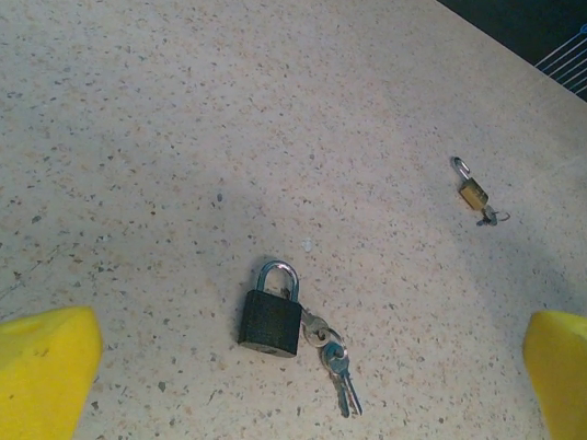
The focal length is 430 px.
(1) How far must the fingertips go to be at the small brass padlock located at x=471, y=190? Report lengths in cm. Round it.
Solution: roughly 34 centimeters
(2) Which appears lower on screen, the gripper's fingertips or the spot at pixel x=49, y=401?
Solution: The spot at pixel x=49, y=401 is lower in the shot.
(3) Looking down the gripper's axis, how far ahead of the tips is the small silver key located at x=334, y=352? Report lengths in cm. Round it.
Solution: 10 centimeters from the fingertips.
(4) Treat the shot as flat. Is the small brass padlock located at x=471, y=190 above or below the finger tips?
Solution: The small brass padlock located at x=471, y=190 appears above the finger tips in the shot.
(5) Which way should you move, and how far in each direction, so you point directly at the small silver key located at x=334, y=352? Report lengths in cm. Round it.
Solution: Correction is 1 centimeter to the right and 13 centimeters down.
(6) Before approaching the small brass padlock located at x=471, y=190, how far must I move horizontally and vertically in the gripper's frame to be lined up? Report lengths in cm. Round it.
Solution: To center the small brass padlock located at x=471, y=190 on the tool axis, the gripper moves 15 centimeters right and 12 centimeters down.
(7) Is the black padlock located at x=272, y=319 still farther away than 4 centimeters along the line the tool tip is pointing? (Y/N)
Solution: Y
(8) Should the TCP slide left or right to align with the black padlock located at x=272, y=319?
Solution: Left, no doubt.
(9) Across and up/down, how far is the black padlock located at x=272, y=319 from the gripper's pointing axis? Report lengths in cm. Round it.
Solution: The sideways and vertical offset from the gripper's axis to the black padlock located at x=272, y=319 is 2 centimeters left and 10 centimeters down.
